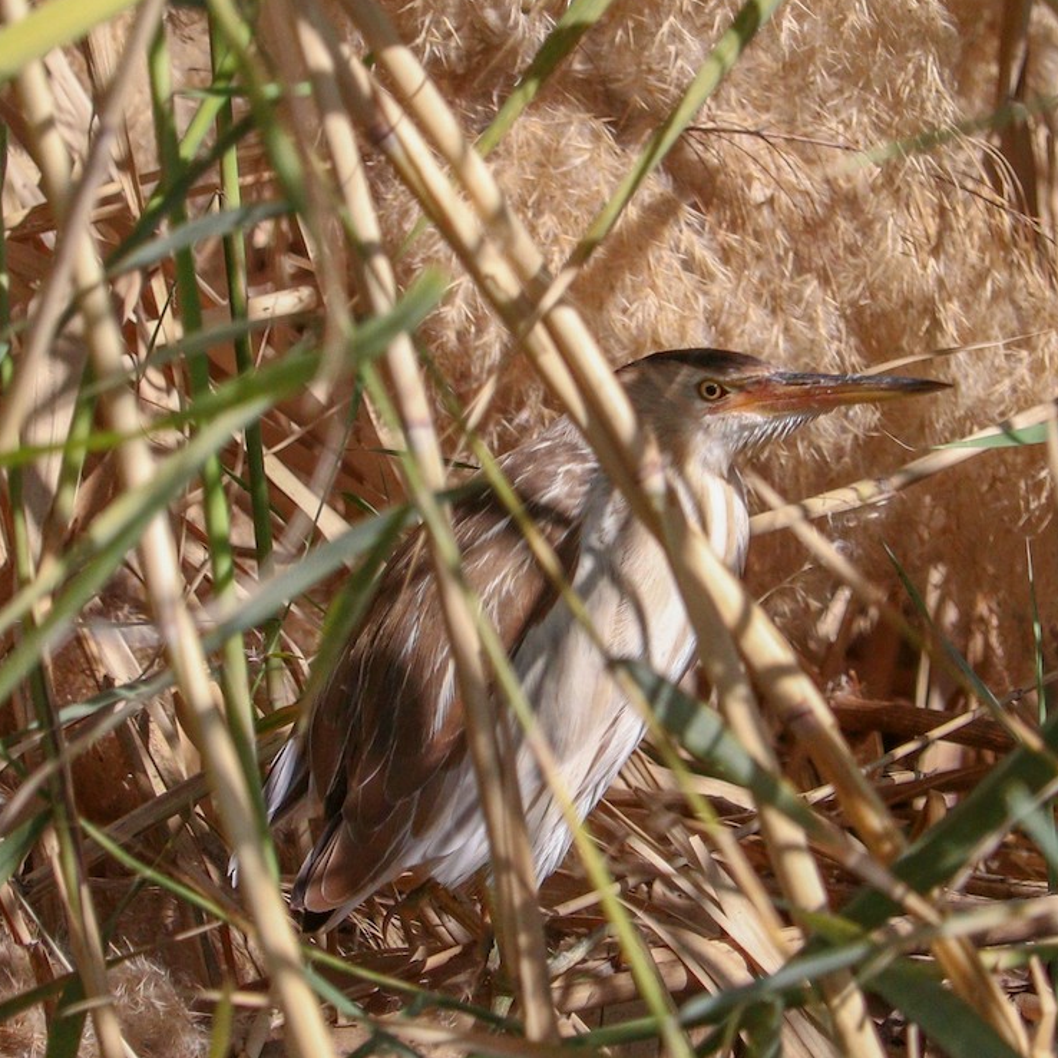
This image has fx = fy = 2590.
Prompt: Distance of the little bittern from the lens?
1. 548 mm
2. 989 mm
3. 304 mm
Response: 1.

